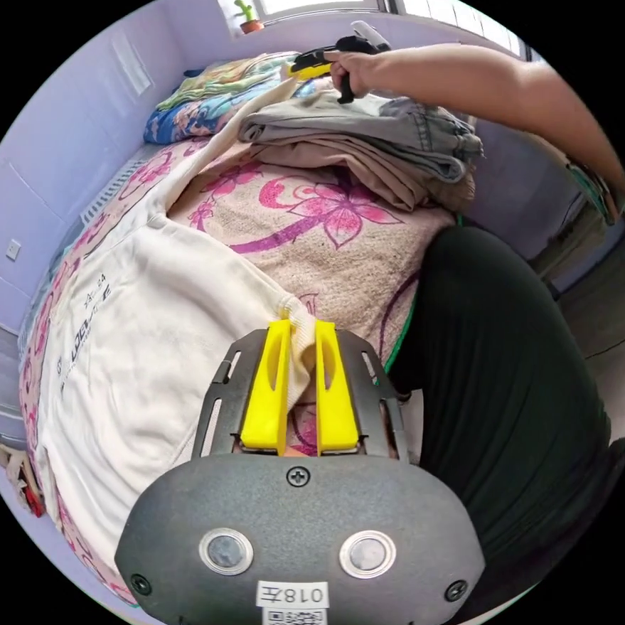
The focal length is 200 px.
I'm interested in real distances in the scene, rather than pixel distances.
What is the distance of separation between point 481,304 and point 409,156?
26.4 centimetres

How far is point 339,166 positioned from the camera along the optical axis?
1.107ft

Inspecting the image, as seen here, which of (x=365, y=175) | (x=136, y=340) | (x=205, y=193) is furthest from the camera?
(x=205, y=193)

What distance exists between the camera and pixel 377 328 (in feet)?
0.825

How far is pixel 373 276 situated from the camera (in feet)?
0.831

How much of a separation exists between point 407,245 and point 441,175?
14.9cm

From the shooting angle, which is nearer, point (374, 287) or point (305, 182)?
point (374, 287)

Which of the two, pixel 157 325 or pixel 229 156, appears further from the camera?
pixel 229 156

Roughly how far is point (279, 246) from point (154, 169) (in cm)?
79.7

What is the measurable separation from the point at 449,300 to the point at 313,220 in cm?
21.6

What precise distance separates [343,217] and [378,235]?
59mm

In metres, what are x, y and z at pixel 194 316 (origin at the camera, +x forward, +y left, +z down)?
(0.228, 0.151, 0.004)

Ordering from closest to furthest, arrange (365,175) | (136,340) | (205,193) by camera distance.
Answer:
(136,340), (365,175), (205,193)

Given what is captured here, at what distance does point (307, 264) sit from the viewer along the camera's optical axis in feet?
0.837

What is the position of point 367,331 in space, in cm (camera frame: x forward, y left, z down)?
(24.6, -6.9, 2.4)

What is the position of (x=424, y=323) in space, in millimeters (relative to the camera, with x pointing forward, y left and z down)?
(250, -154, 14)

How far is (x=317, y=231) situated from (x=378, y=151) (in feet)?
0.619

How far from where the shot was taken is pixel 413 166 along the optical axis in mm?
262

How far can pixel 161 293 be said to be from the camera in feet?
0.825

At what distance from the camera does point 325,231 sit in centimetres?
27.0

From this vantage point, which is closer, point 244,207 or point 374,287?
point 374,287

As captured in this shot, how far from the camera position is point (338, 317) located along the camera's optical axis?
239 mm

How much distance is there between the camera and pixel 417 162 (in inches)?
9.99
